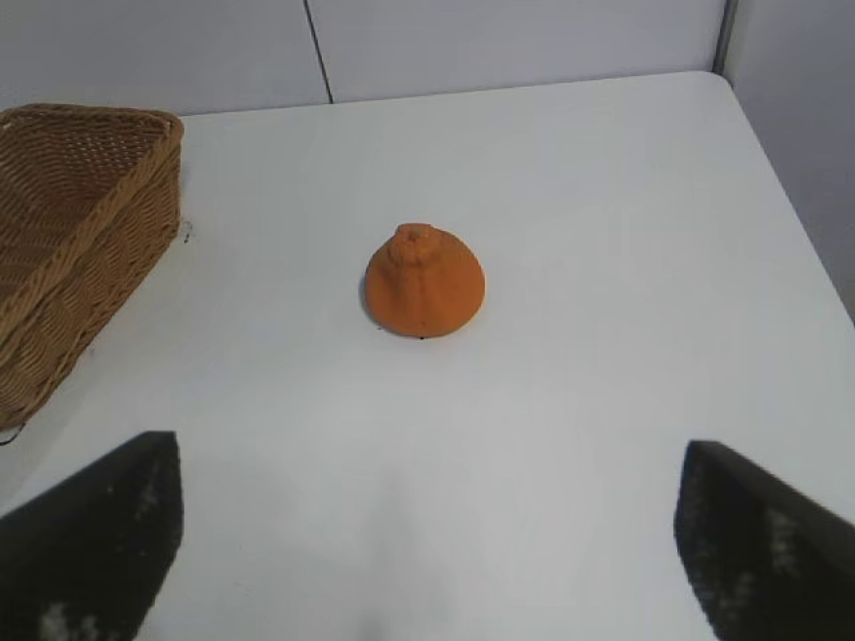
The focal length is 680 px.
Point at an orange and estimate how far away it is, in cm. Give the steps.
Position in the image: (424, 281)
Endpoints: (368, 262), (480, 306)
Size in pixels = √((480 - 368)² + (306 - 262)²) = 120 px
Physical size ≈ 9.4 cm
Depth = focal length × physical size / size in pixels = 680 × 9.4 / 120 = 53.3 cm
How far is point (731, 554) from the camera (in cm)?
10.5
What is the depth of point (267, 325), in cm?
54.2
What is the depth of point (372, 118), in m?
0.742
